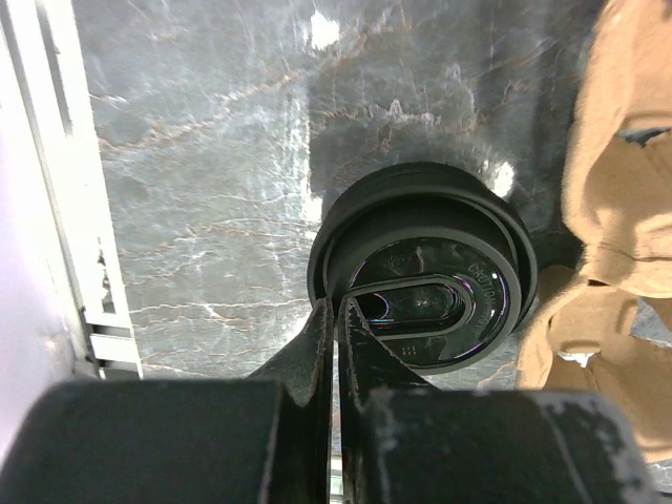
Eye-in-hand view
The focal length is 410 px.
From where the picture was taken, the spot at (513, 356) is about 22.7 centimetres away.
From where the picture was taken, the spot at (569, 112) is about 16.2 centimetres away.
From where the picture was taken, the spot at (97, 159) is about 18.1 centimetres away.
